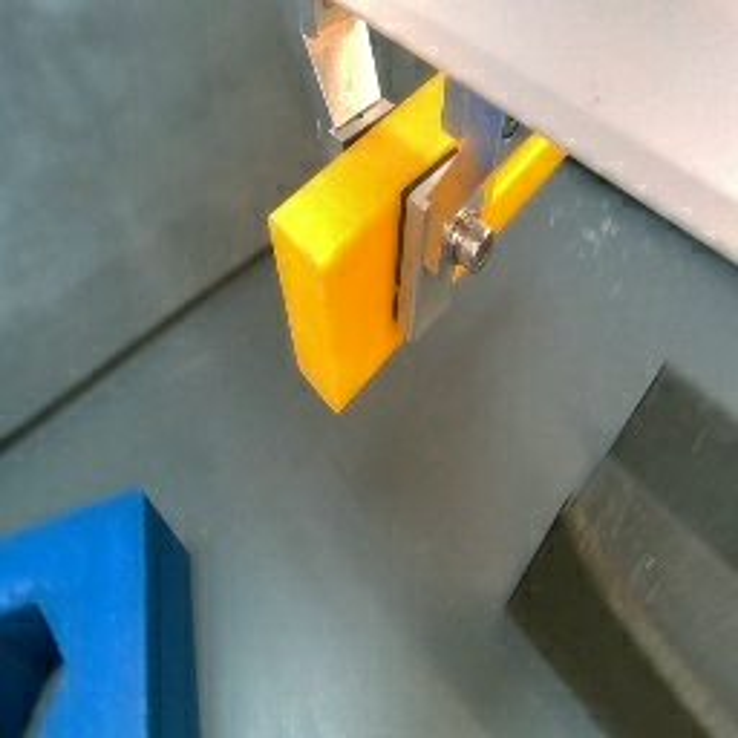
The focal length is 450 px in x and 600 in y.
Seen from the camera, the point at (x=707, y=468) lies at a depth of 192 millimeters.
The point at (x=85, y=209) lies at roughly 244 millimeters from the camera.
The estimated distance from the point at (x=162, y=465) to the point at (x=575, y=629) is 194 millimeters.
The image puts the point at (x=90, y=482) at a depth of 227 millimeters.
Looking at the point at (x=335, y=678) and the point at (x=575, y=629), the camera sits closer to the point at (x=575, y=629).
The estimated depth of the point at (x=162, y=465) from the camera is 230 millimeters.
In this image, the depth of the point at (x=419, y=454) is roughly 227 millimeters.
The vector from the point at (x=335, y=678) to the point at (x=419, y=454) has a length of 87 millimeters.
